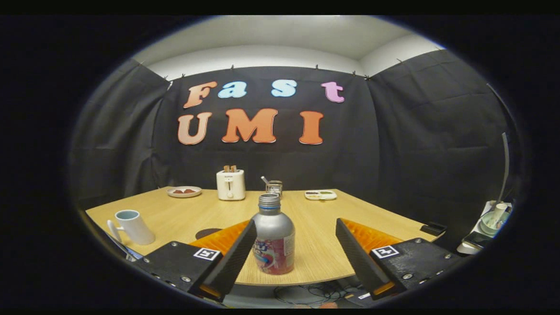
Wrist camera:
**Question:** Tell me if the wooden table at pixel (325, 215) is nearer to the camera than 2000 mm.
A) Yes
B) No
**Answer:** A

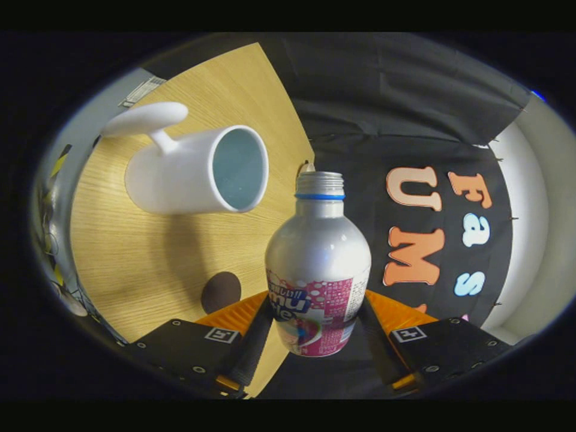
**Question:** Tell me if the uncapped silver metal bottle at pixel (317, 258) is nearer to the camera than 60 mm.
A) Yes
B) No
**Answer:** B

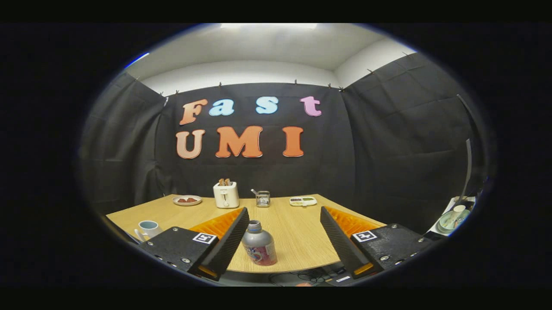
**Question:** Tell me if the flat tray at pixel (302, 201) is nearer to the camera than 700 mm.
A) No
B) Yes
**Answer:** A

